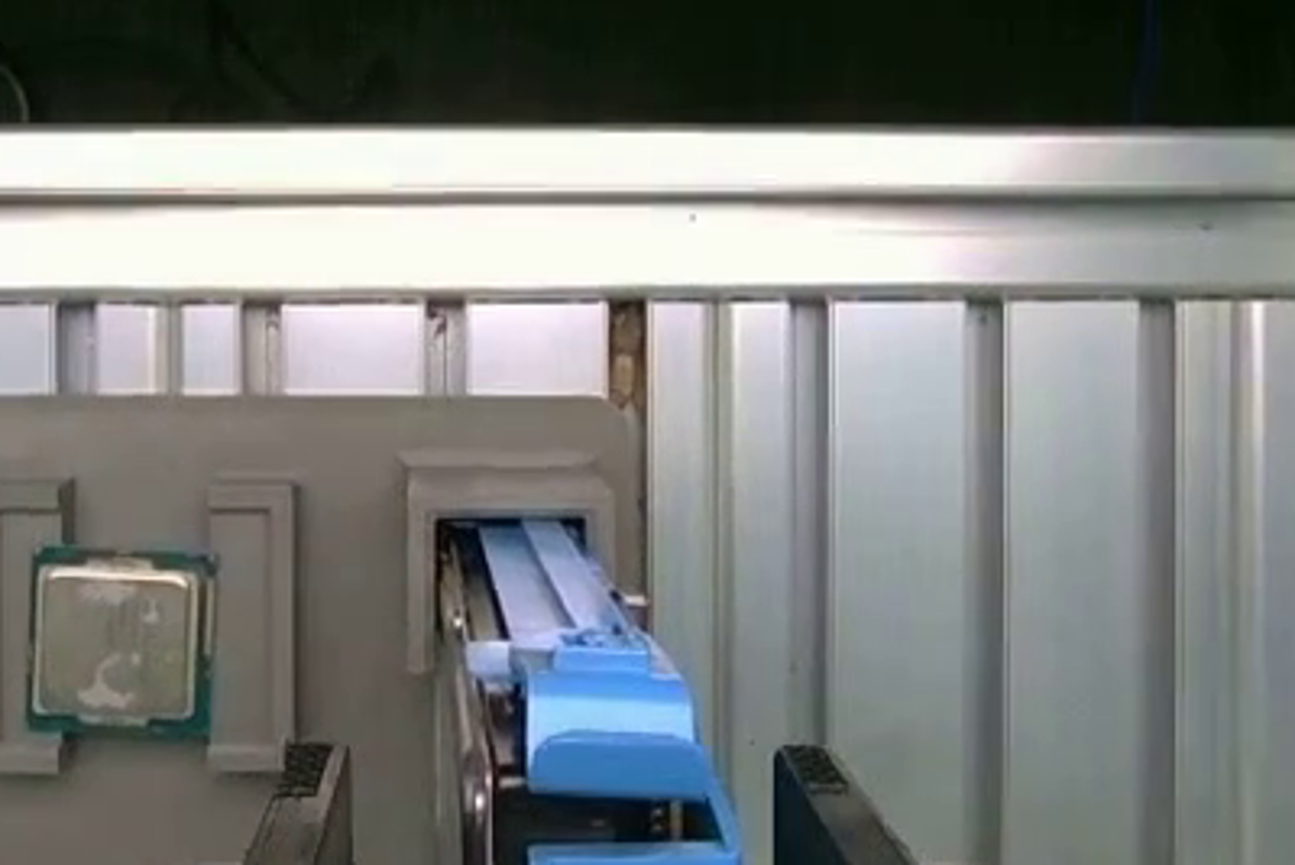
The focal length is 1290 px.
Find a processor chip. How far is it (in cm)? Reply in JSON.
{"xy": [118, 665], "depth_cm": 25.6}
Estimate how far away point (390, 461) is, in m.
0.272
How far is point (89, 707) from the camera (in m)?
0.257
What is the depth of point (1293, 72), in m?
1.149
